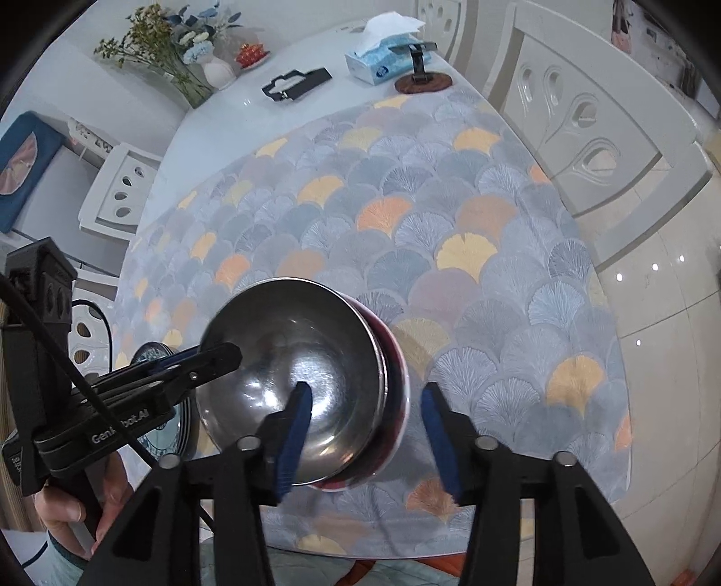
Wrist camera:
In camera coordinates, the surface at [217, 111] has a depth of 53.6 centimeters.
The distance between the lens and the surface at [221, 260] is 32.5 centimeters.
Between the surface at [236, 200] and the surface at [592, 241], the one that comes first in depth is the surface at [592, 241].
Comparing how far the surface at [415, 348] and the surface at [305, 215] are from the camera, the farther is the surface at [305, 215].
As the crow flies, the surface at [415, 348] to the surface at [592, 241] is 25.4 centimeters.
